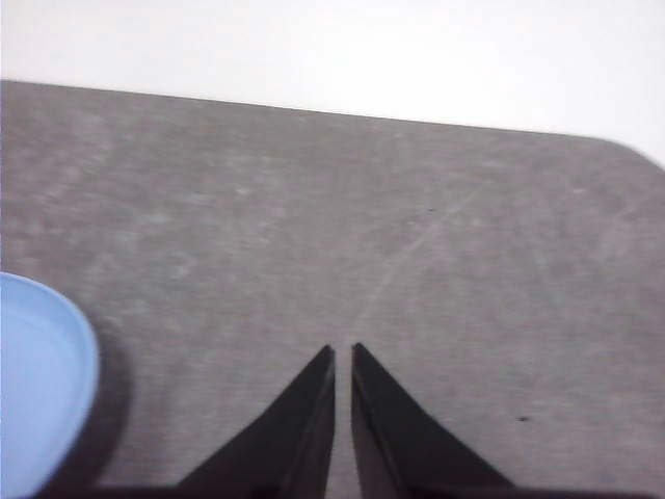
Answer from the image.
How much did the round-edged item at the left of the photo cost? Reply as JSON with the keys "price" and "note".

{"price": null, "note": "The photo doesn't show what it cost."}

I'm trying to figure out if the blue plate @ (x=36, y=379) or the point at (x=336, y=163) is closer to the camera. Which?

the blue plate @ (x=36, y=379)

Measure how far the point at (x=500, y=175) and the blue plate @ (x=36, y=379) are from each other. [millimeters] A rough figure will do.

498 mm

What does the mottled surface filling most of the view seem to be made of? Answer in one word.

Stone

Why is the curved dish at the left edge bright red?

It isn't red; the dish is light blue.

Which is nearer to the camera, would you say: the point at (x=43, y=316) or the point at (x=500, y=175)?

the point at (x=43, y=316)

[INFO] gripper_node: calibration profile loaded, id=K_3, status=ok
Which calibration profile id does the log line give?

K_3

